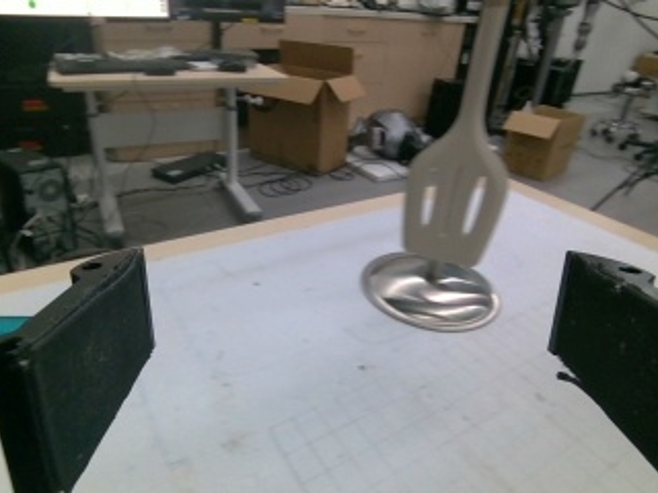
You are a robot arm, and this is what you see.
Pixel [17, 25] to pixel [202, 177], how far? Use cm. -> Best guess: 124.4 cm.
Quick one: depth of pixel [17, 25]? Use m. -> 2.243 m, roughly.
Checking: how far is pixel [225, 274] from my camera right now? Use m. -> It's roughly 0.491 m from the lens.
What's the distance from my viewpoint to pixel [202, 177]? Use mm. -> 2378 mm from the camera.
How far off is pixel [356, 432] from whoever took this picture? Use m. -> Looks like 0.327 m.
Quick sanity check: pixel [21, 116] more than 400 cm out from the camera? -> no
